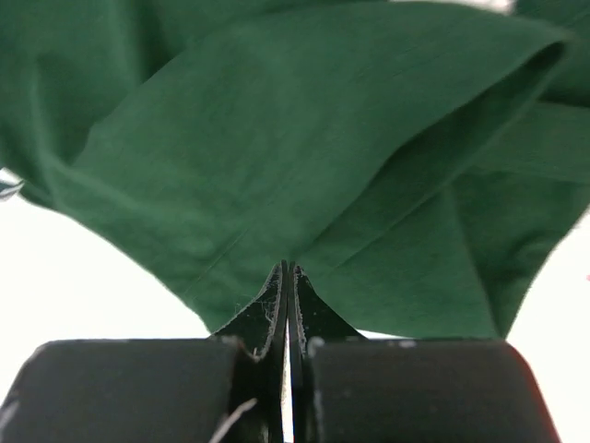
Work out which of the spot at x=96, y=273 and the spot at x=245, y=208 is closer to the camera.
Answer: the spot at x=245, y=208
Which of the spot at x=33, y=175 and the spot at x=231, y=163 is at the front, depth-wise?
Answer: the spot at x=231, y=163
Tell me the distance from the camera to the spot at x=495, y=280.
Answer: 147 millimeters
